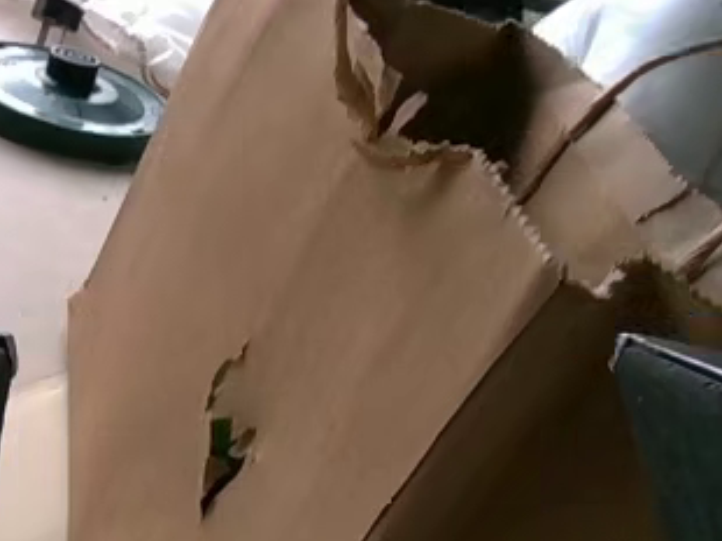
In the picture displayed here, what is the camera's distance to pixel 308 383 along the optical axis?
15.5 centimetres

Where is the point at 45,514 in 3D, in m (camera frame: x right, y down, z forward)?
(-0.086, 0.067, 0.241)

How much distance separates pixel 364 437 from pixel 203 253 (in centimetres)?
10.8

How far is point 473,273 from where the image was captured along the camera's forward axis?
0.120m

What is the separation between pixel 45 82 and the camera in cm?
49.6

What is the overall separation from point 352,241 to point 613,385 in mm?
56

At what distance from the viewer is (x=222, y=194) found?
22.6 cm

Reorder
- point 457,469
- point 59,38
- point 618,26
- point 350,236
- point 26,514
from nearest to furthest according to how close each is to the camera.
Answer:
point 457,469
point 350,236
point 26,514
point 59,38
point 618,26

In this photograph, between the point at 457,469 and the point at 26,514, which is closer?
the point at 457,469

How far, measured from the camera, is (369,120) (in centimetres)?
16.0

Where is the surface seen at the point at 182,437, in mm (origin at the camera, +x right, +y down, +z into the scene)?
(-39, 36, 195)

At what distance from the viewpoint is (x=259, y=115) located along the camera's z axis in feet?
0.725

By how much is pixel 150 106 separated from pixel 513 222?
440 millimetres

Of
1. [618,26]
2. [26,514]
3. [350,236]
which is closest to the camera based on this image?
[350,236]

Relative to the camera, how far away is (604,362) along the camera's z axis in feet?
0.372

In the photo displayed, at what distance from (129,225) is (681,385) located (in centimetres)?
23.3

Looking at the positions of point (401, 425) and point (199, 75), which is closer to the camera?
point (401, 425)

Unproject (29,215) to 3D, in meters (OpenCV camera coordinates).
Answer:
(-0.147, -0.024, 0.395)

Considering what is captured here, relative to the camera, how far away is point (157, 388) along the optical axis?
21.8 centimetres

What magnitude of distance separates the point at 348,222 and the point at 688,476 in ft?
0.266

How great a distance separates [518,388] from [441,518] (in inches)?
0.76

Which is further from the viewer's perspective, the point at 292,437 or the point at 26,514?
the point at 26,514

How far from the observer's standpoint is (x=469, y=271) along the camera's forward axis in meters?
0.121
